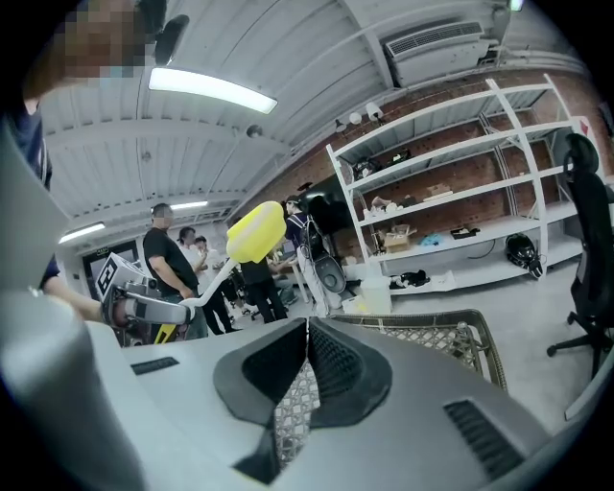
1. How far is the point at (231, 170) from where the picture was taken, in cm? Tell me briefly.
The range from the camera to the point at (231, 170) is 248.6 centimetres.
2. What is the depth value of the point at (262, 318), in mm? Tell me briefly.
Along the camera's viewing axis, the point at (262, 318) is 2104 millimetres out.
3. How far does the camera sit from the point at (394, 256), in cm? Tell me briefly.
Relative to the camera, the point at (394, 256) sits at a depth of 132.9 centimetres.
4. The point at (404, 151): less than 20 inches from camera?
No
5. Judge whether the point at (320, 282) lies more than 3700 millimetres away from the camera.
No
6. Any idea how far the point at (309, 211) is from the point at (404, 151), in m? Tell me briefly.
The estimated distance from the point at (404, 151) to the point at (309, 211) is 1.337 metres.
